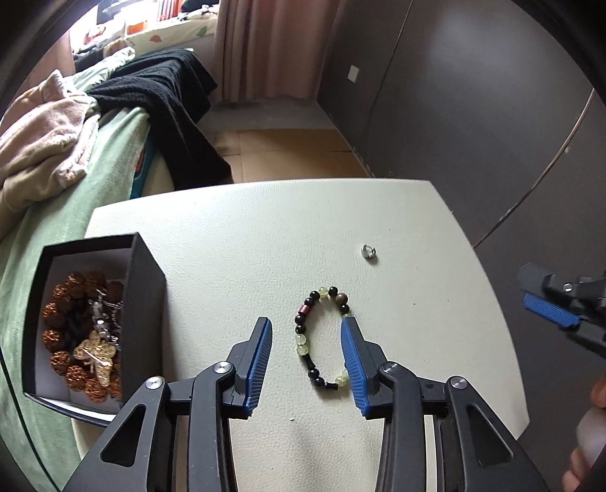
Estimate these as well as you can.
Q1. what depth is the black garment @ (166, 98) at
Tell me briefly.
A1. Close to 39.4 cm.

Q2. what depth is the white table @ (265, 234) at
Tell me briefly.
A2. Close to 19.6 cm.

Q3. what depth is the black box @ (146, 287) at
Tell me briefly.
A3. Close to 12.0 cm.

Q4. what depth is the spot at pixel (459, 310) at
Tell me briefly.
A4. Close to 18.7 cm.

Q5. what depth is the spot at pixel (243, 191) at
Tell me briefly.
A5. Close to 21.7 cm.

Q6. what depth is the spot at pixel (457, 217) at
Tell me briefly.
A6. Close to 56.9 cm.

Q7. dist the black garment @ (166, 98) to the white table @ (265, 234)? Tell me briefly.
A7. Estimated: 53.3 cm.

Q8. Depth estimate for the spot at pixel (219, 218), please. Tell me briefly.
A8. It's 19.6 cm away.

